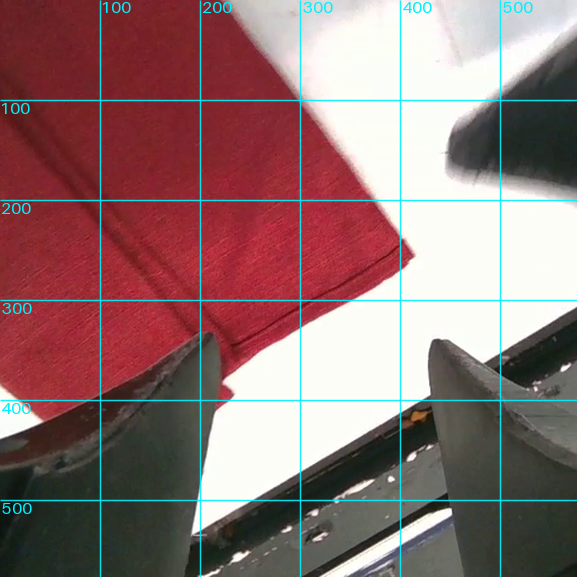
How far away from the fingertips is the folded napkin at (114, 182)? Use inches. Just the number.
4.4

